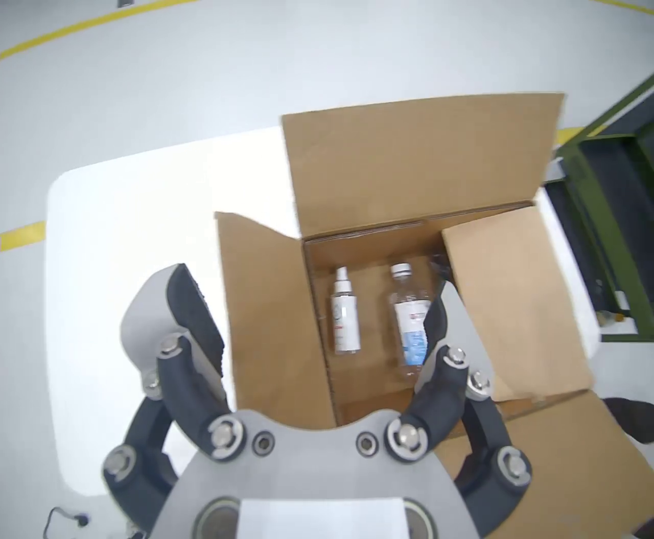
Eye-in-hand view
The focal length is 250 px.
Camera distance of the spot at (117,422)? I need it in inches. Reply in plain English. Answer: The distance between the lens and the spot at (117,422) is 14.1 in.
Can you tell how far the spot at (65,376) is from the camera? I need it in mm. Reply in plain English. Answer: The camera sees the spot at (65,376) at a depth of 370 mm.
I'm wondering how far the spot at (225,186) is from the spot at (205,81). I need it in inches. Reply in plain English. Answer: The estimated distance from the spot at (225,186) to the spot at (205,81) is 48.1 in.
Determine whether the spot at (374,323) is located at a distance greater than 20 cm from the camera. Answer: yep
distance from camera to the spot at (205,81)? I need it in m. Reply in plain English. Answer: Looking through the camera, the spot at (205,81) is about 1.235 m away.
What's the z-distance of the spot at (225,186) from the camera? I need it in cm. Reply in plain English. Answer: The distance between the lens and the spot at (225,186) is 45.5 cm.
